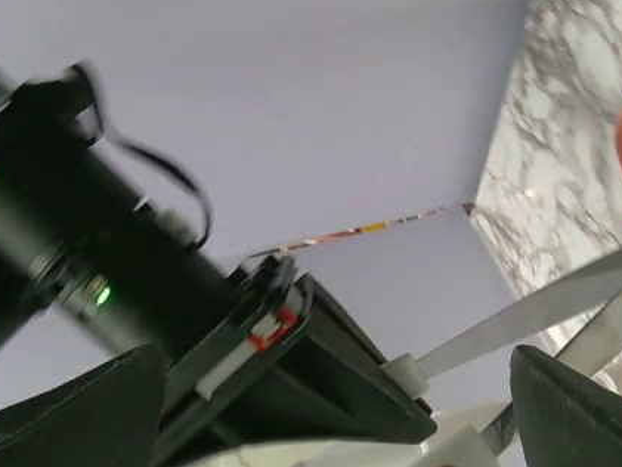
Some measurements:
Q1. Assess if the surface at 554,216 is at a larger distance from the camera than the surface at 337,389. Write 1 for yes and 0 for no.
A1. 1

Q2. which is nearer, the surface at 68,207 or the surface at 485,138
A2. The surface at 68,207.

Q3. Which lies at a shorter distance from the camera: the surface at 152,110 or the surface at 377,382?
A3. The surface at 377,382.

